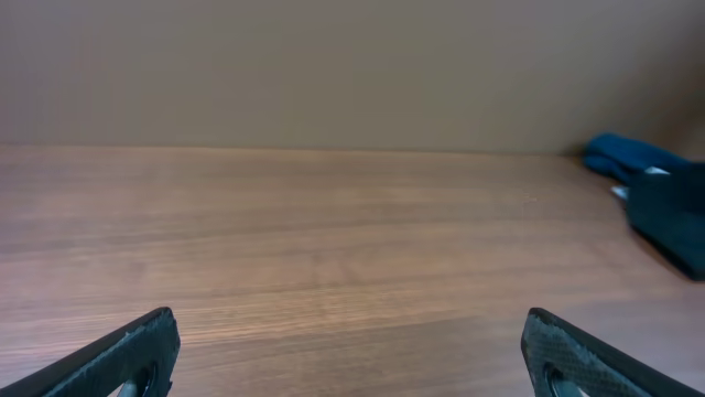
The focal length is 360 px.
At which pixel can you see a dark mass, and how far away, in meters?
[672, 225], 0.483 meters

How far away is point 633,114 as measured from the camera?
2.447ft

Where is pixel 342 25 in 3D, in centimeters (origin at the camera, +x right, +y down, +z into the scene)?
(-1.6, -25.4, 52.2)

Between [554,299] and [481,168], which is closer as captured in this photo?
[554,299]

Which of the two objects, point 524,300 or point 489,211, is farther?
point 489,211

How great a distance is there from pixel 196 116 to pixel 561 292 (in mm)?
550

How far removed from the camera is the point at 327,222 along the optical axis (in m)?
0.445

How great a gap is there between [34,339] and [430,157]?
583 millimetres

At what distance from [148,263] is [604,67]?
0.802 metres

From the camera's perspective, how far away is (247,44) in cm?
51.1

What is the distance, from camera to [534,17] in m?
0.575

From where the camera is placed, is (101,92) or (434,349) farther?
(101,92)

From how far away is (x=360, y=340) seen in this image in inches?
11.86

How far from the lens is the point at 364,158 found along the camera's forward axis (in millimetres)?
623

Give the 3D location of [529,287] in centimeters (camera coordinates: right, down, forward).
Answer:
(19.1, 9.5, 38.5)

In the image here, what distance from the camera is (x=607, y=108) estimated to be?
0.720m

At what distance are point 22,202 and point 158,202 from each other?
142 millimetres

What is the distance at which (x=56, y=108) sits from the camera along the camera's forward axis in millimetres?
506
